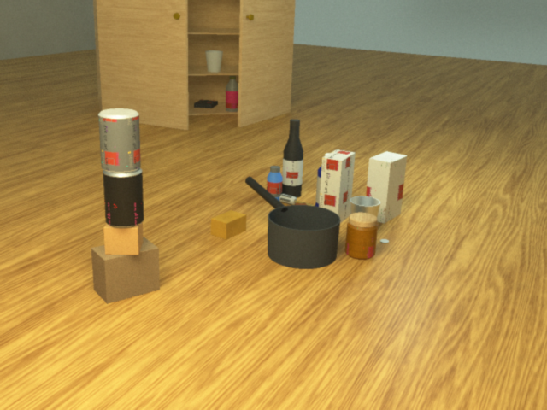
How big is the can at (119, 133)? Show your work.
True size ~ 11.9 cm
Endpoints: (118, 108), (121, 172)
Size in the image = sqrt((121 - 118)**2 + (172 - 108)**2) = 64 px
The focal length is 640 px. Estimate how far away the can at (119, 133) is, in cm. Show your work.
Distance = focal length * true size / size in the image = 640 * 11.9 / 64 = 119.0 cm
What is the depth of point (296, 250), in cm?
143.5
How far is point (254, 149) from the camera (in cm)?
244.0
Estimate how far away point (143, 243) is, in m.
1.315
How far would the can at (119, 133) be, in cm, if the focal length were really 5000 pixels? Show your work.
Distance = focal length * true size / size in the image = 5000 * 11.9 / 64 = 929.7 cm
